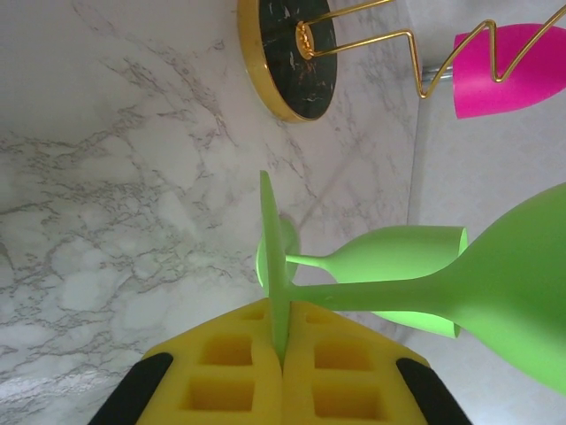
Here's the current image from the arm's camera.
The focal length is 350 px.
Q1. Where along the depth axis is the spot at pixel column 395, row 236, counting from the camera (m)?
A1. Close to 0.267 m.

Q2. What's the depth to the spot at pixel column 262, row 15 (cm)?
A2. 27.9 cm or so.

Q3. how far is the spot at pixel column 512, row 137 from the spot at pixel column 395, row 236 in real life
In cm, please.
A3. Roughly 69.1 cm.

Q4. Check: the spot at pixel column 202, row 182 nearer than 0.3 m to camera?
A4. yes

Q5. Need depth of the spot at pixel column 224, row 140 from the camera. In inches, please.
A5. 10.9 in from the camera.

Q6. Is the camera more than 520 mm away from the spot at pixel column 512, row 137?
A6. yes

